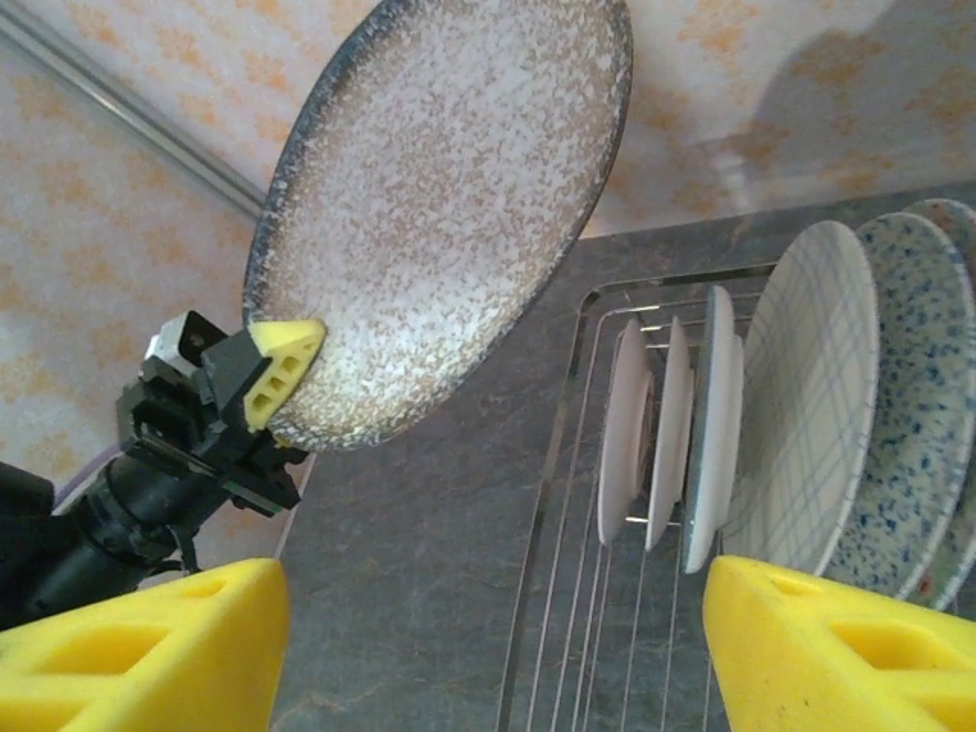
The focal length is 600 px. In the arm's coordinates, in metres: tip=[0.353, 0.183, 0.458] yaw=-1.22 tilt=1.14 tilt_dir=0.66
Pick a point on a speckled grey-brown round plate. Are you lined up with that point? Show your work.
Speckled grey-brown round plate: pixel (446, 163)
Spot straight below the gripper: (856, 714)
Gap right in the picture ≈ -0.070 m
Gap up in the picture ≈ 0.221 m
Picture right, in the arm's axes = (cos(yaw), sin(yaw)) = (cos(-1.22), sin(-1.22)) = (0.344, -0.939)
Picture up, in the arm's axes = (-sin(yaw), cos(yaw)) = (0.939, 0.344)
Move = gap right × picture right + gap up × picture up = -0.070 × (0.344, -0.939) + 0.221 × (0.939, 0.344) = (0.183, 0.142) m
New position = tip + move = (0.353, 0.183) + (0.183, 0.142) = (0.536, 0.325) m
Length of the move = √(0.183² + 0.142²) = 0.232 m
Lined up (within 0.02 m)? 0.232 ≥ 0.02, so no
